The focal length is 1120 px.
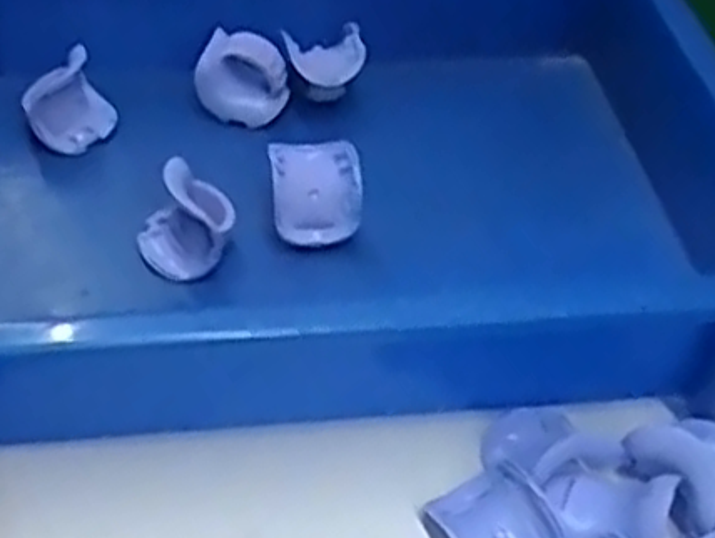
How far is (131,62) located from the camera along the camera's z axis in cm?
43.7

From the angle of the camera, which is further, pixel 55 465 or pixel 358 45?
pixel 358 45

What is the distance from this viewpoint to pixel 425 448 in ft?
1.185

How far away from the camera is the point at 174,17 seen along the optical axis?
437mm

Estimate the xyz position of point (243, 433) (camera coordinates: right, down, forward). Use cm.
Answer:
(-3.7, 5.3, 35.3)

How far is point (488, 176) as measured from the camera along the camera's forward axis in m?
0.442

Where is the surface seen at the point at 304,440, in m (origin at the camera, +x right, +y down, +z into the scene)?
(-0.017, 0.055, 0.357)

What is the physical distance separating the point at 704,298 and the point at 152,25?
23.3cm

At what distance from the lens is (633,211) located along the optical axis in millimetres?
427

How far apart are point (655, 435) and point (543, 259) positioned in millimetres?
84

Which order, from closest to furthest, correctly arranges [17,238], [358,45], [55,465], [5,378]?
1. [5,378]
2. [55,465]
3. [17,238]
4. [358,45]

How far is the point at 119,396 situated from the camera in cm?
33.7

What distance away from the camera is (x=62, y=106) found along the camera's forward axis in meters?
0.423

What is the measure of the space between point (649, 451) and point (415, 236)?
0.381 ft

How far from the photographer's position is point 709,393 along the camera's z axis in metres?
0.373

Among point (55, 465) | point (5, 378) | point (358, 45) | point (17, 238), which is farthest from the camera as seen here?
point (358, 45)

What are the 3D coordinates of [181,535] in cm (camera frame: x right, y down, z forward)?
(-5.5, 8.4, 34.6)

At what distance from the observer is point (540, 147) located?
0.456m

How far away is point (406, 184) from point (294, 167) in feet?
0.173

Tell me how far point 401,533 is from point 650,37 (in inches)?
8.70

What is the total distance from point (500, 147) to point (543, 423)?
0.133 m

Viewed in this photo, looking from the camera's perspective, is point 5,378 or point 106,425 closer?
point 5,378

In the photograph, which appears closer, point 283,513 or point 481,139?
point 283,513
